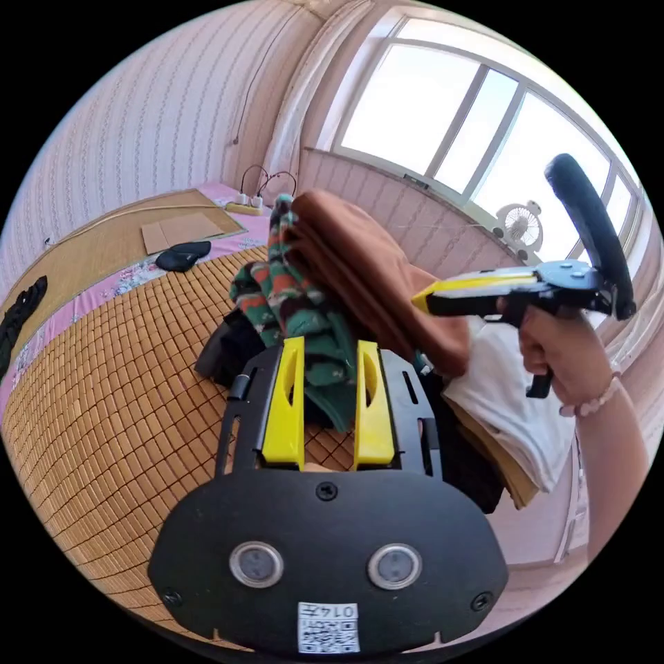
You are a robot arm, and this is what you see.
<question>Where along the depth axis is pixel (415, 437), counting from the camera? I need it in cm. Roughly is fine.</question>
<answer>Roughly 7 cm.</answer>
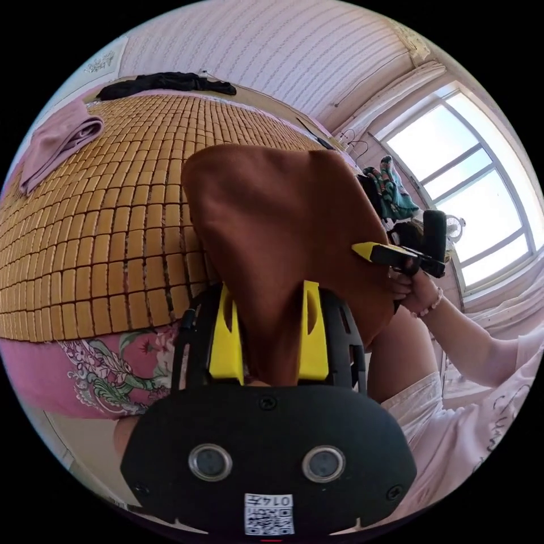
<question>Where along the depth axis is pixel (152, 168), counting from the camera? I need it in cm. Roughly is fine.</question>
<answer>Roughly 18 cm.</answer>
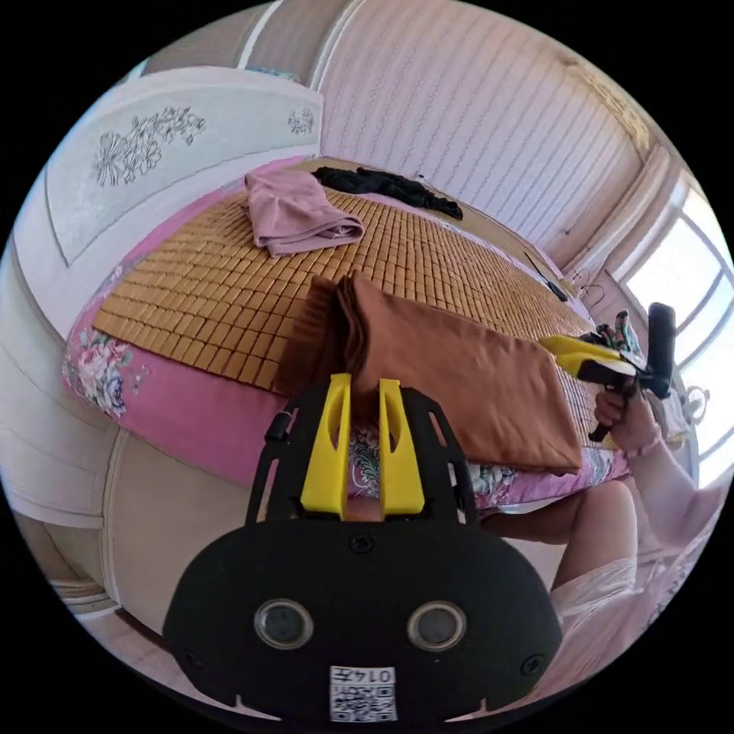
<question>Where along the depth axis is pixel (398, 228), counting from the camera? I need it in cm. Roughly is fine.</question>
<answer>Roughly 58 cm.</answer>
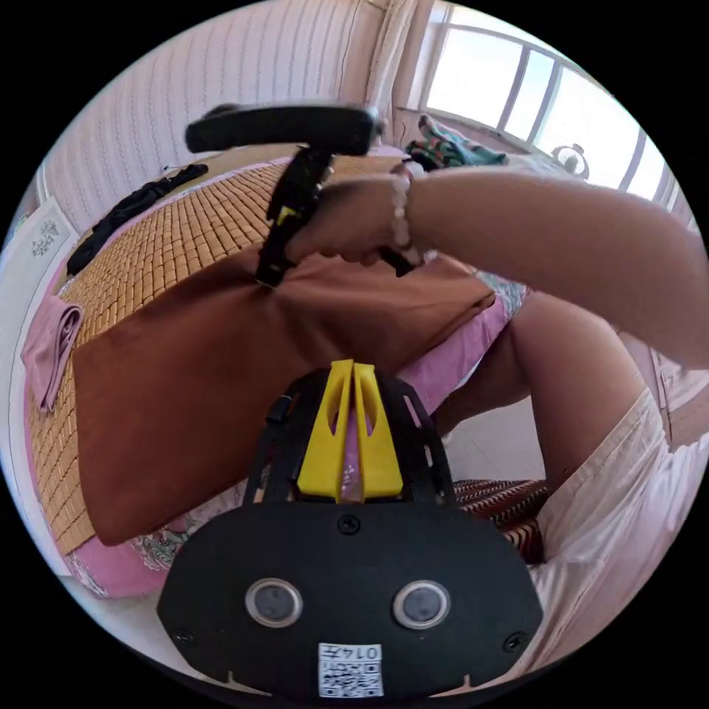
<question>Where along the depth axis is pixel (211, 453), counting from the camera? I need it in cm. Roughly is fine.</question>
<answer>Roughly 14 cm.</answer>
